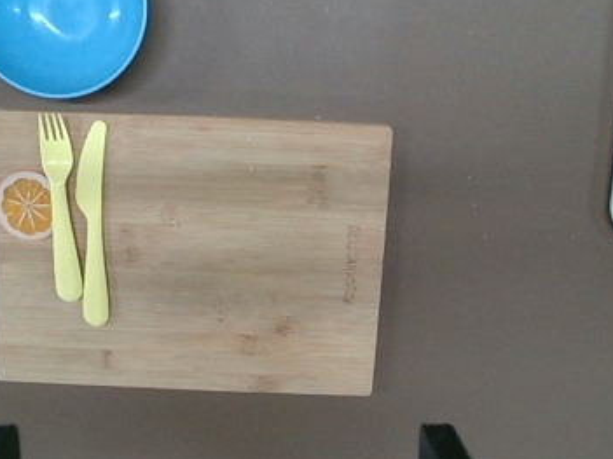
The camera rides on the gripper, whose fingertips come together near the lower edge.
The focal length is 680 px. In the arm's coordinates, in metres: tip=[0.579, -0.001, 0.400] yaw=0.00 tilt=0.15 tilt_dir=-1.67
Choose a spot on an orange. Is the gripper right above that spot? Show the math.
Orange: pixel (23, 206)
Where the gripper would land: (258, 147)
Offset right in the image ≈ -0.192 m
Offset up in the image ≈ -0.045 m
Image right, in the arm's axes = (cos(yaw), sin(yaw)) = (cos(0.00), sin(0.00)) = (1.000, 0.000)
Image up, in the arm's axes = (-sin(yaw), cos(yaw)) = (0.000, 1.000)
Move = offset right × image right + offset up × image up = -0.192 × (1.000, 0.000) + (-0.045) × (0.000, 1.000) = (-0.192, -0.045) m
New position = tip + move = (0.579, -0.001) + (-0.192, -0.045) = (0.387, -0.046) m
Length of the move = √((-0.192)² + (-0.045)²) = 0.197 m
Lined up (within 0.02 m)? 0.197 ≥ 0.02, so no
